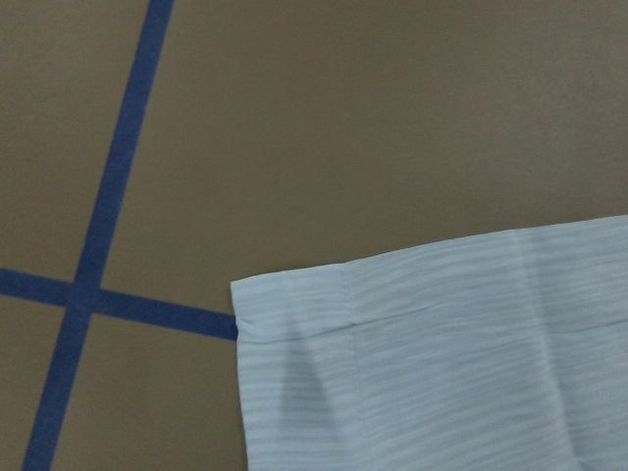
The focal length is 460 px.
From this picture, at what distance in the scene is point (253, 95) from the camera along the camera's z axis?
19.6 centimetres

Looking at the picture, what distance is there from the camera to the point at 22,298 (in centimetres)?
17.2

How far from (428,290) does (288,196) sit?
0.071 meters

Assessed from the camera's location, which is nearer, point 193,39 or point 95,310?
point 95,310

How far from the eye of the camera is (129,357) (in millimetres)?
175

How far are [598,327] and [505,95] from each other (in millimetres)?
113

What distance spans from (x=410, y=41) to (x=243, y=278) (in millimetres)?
132

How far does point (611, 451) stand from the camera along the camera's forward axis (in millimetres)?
195

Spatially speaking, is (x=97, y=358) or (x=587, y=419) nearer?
(x=97, y=358)

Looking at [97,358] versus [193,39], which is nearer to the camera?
[97,358]

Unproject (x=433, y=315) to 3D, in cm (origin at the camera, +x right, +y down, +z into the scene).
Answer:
(5.0, 3.3, 19.3)

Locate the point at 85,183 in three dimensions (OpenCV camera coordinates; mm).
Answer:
(-91, -22, 181)

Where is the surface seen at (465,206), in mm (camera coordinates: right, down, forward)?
(67, -14, 203)

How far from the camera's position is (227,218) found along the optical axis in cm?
18.7

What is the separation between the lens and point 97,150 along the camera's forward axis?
0.183 meters

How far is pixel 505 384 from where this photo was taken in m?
0.193

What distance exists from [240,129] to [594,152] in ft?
0.544

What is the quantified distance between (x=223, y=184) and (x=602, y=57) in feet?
0.643

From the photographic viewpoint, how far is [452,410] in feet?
0.616

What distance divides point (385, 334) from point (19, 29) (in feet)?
0.641

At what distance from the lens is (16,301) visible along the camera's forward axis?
6.75 inches
